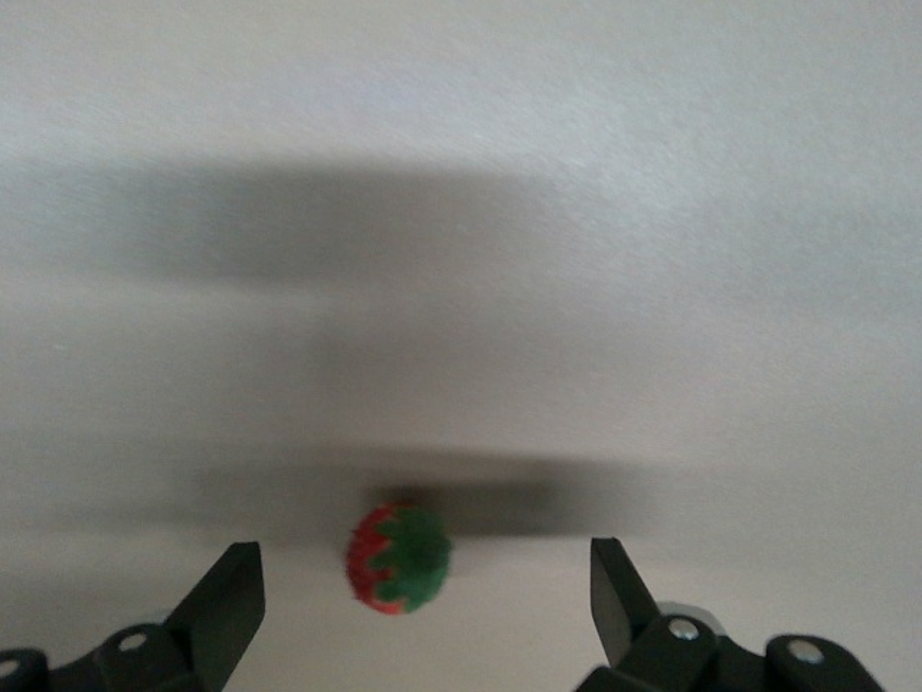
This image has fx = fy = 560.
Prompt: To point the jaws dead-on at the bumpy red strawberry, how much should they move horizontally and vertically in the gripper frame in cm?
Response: Go 0.8cm to the left and 0.3cm up.

